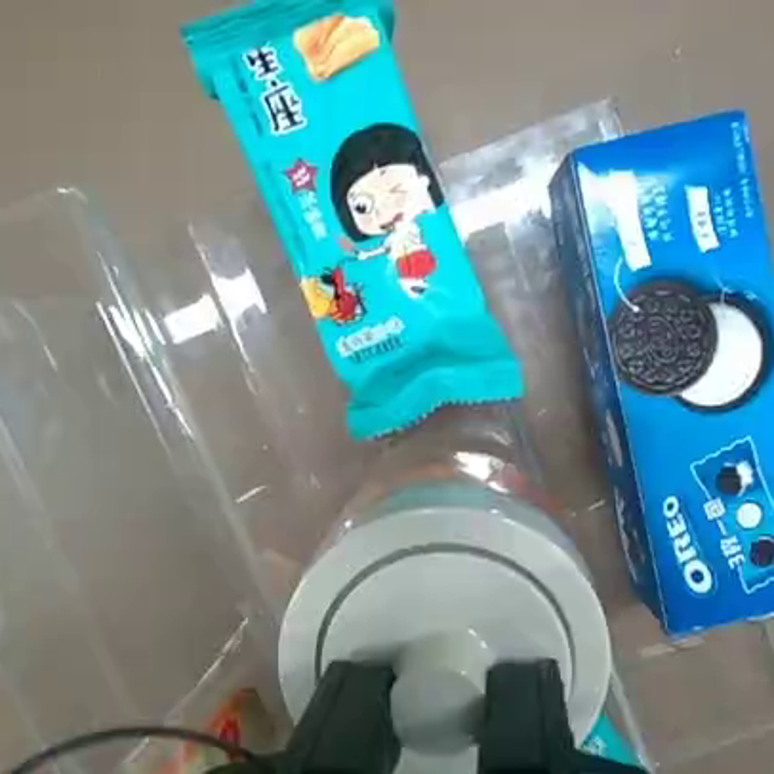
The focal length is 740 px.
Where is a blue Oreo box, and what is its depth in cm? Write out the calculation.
Pixel: (660, 229)
Endpoints: (642, 134), (732, 619)
Size in pixels = √((732 − 642)² + (619 − 134)²) = 493 px
True size ≈ 17.2 cm
Depth = focal length × true size / size in pixels = 740 × 17.2 / 493 = 25.8 cm
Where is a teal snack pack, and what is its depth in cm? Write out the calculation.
Pixel: (304, 75)
Endpoints: (280, 237), (438, 180)
Size in pixels = √((438 − 280)² + (237 − 180)²) = 168 px
True size ≈ 4.6 cm
Depth = focal length × true size / size in pixels = 740 × 4.6 / 168 = 20.3 cm
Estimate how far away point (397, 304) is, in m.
0.20
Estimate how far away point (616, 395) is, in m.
0.26
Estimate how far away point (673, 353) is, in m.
0.25
